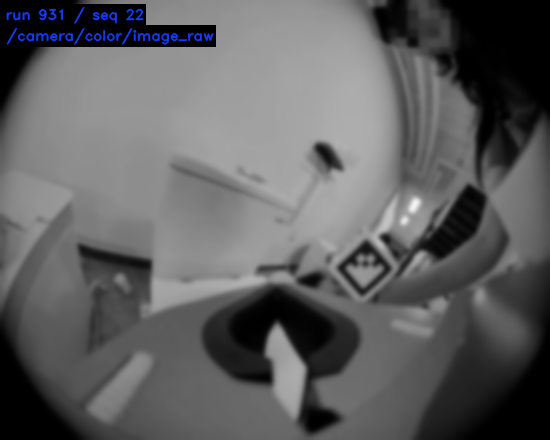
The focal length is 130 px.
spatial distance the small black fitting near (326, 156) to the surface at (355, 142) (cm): 42.2
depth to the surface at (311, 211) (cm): 107.2
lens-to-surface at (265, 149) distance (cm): 59.1
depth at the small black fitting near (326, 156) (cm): 79.0
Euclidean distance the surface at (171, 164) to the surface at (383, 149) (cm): 205.1
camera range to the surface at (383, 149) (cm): 125.3
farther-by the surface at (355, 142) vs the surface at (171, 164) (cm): 73.2
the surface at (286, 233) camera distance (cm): 104.9
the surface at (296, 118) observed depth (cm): 57.1
